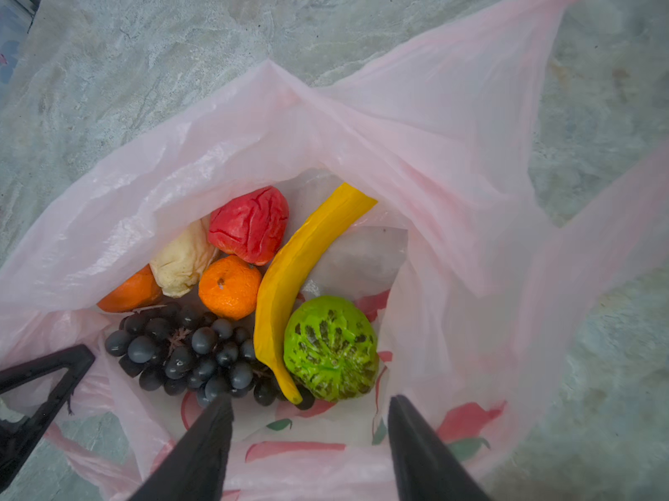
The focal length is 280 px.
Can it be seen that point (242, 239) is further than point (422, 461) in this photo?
Yes

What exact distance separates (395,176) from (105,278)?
0.169 meters

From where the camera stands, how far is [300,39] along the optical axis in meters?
0.311

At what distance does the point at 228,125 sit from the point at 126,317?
19.9cm

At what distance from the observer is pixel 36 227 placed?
13.2 centimetres

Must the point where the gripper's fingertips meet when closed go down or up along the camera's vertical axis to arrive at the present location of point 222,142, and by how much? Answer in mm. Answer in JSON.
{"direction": "up", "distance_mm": 99}

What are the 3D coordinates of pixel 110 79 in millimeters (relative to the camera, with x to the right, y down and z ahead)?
(-296, -212, 346)

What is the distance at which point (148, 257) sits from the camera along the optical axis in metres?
0.165

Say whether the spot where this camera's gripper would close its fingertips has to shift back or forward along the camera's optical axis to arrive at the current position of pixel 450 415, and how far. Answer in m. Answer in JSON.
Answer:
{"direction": "forward", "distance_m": 0.040}

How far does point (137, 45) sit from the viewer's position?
349 millimetres

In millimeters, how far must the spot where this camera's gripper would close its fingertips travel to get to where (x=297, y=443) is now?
87

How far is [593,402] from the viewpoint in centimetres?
21.6

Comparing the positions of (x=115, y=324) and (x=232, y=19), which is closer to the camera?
(x=115, y=324)

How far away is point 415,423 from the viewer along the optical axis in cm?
7.8

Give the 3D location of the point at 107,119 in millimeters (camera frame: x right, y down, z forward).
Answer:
(-291, -157, 334)

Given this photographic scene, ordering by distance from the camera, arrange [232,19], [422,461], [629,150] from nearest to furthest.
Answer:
[422,461]
[629,150]
[232,19]

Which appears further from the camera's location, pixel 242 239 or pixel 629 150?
pixel 629 150

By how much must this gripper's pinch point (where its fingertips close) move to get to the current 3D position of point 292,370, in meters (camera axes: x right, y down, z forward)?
(-0.020, 0.027, 0.099)

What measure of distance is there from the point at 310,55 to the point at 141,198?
254mm

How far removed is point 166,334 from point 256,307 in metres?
0.076

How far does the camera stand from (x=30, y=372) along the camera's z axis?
6.46 inches

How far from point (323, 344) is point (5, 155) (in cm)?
51.8

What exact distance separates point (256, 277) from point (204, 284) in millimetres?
43

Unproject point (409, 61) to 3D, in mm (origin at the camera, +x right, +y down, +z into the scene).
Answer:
(32, -78, 128)

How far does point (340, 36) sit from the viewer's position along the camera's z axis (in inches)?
11.97

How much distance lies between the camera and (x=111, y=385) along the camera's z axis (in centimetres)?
19.2

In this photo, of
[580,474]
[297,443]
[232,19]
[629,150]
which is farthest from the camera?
[232,19]
